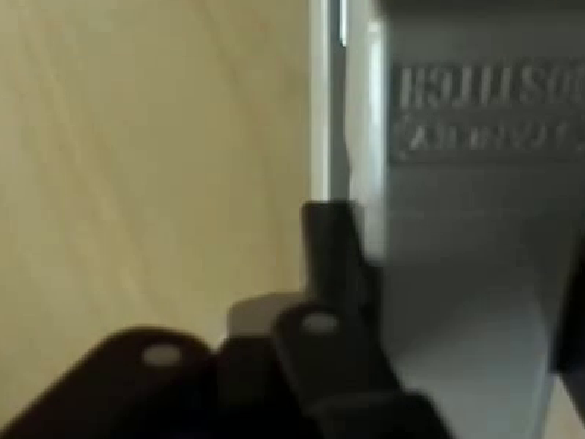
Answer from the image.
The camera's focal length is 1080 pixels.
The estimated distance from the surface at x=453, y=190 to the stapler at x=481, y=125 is 0.010 m.
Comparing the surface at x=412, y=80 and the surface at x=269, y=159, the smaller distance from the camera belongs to the surface at x=412, y=80.
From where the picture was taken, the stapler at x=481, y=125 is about 0.129 m away.
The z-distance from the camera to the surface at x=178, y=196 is 0.228 m.
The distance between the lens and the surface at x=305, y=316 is 0.129 m.
